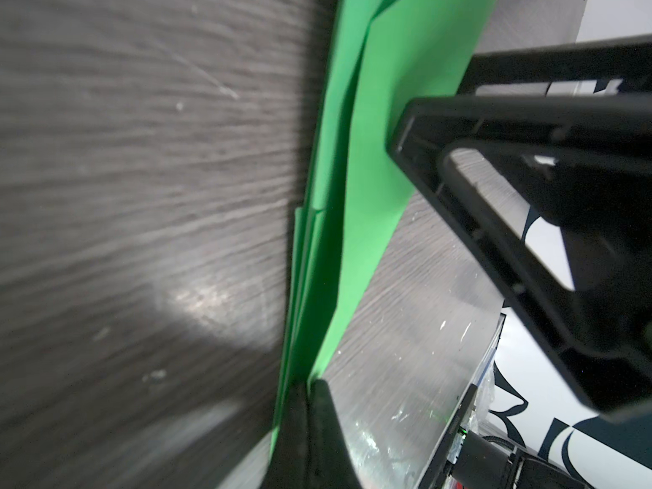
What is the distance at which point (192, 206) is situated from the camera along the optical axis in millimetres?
53

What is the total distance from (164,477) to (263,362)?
3.2cm

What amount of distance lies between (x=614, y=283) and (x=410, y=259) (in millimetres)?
78

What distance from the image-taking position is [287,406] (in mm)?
80

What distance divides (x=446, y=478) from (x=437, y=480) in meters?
0.01

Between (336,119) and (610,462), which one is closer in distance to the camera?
(336,119)

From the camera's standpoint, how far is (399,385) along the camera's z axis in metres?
0.19

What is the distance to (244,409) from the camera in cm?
8.0

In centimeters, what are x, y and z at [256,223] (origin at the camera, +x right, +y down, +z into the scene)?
(-1.7, -0.5, 6.6)

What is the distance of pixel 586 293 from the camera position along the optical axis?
3.13 inches

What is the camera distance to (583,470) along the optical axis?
2.068 ft

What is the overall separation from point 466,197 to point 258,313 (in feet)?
0.20

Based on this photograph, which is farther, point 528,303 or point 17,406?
point 528,303

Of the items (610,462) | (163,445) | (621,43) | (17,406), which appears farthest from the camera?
(610,462)

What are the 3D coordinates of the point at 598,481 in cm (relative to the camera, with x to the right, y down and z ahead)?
(54.3, 44.6, 62.0)

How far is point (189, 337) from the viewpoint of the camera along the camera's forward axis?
6.0cm

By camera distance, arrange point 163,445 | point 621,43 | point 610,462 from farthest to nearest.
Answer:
point 610,462, point 621,43, point 163,445

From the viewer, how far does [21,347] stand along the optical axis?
0.04 meters

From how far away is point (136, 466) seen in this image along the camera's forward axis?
0.192ft

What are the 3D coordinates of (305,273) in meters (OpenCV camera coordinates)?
(-0.006, 0.008, 0.081)

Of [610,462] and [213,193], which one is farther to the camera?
[610,462]

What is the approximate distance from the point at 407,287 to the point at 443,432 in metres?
0.33

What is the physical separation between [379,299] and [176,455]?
0.09 meters
